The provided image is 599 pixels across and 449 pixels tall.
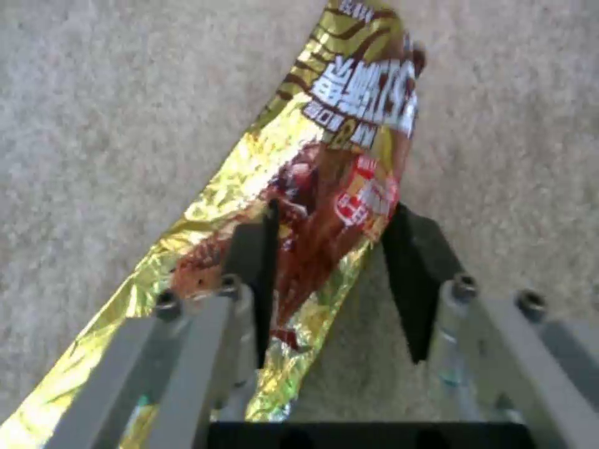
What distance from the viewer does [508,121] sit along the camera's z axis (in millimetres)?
128

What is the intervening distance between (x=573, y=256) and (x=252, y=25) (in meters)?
0.158

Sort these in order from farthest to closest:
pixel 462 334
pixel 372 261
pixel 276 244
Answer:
pixel 372 261
pixel 276 244
pixel 462 334

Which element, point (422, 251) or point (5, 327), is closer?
point (422, 251)

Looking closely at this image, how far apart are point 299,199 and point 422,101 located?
0.067m

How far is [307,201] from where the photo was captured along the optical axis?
0.112 meters

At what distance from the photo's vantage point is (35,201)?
0.481ft

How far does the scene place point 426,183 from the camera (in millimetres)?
129

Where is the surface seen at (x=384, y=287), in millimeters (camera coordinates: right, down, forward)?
(35, 20, 127)

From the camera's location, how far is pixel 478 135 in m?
0.129

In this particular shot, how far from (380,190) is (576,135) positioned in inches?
3.51

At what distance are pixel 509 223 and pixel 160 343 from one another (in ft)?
0.436

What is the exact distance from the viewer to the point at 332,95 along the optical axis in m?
0.117

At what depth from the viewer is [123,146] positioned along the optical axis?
145mm

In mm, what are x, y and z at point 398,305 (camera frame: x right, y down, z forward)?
(34, 21, 106)

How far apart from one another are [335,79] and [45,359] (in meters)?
0.160

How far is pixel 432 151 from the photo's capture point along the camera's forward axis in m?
0.130

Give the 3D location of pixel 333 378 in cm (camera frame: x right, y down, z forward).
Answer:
(1.4, 4.8, 12.5)

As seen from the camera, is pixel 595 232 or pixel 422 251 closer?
pixel 422 251

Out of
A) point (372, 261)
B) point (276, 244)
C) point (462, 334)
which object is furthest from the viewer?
point (372, 261)

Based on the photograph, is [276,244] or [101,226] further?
[101,226]

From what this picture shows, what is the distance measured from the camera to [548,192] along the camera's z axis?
0.408 feet

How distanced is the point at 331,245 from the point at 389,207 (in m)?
0.023
